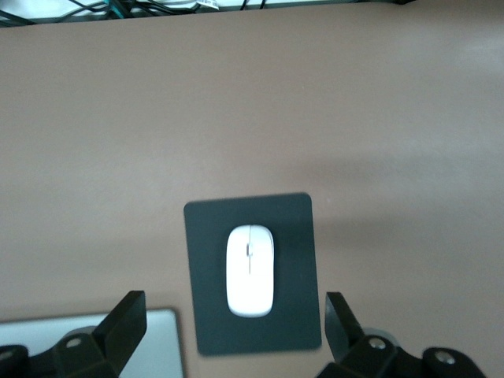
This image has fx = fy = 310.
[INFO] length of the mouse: 5 inches
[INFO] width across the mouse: 2 inches
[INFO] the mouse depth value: 14 inches
